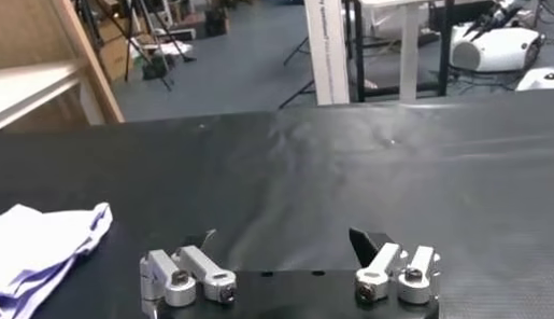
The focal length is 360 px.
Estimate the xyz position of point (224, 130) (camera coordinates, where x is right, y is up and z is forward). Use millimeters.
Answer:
(-79, 43, 531)

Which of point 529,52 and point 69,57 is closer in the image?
point 69,57

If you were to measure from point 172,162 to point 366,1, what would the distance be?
3.148ft

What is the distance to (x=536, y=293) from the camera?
0.248m

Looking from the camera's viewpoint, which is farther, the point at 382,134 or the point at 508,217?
the point at 382,134

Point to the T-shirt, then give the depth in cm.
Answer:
(3, 257), 31.9 cm

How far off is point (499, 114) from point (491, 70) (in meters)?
2.293

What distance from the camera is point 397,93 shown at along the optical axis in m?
2.221

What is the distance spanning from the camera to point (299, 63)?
3.306 metres

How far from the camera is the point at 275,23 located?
492.8cm

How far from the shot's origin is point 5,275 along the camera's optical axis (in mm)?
299

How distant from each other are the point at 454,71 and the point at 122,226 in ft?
8.569

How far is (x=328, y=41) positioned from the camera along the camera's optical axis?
1159mm

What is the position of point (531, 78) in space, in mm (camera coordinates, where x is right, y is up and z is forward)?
(1205, 384, 1684)

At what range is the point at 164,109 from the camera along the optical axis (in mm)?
2890

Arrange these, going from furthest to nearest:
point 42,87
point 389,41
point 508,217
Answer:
point 389,41
point 42,87
point 508,217

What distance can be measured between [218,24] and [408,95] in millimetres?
4125

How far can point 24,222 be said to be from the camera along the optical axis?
0.365 metres
